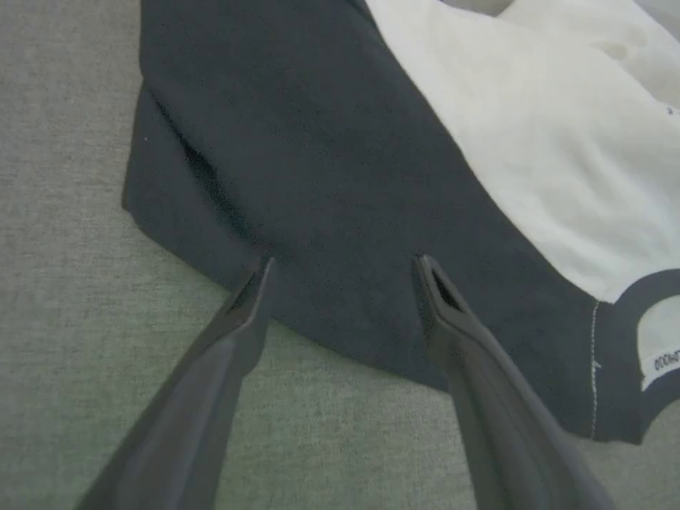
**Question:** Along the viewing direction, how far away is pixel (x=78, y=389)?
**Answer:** Around 10.9 cm.

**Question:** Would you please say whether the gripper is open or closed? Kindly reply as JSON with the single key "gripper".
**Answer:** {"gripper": "open"}

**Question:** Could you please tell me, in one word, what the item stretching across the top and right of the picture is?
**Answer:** Shirt

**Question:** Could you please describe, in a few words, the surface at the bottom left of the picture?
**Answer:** Plain greyish-green woven fabric

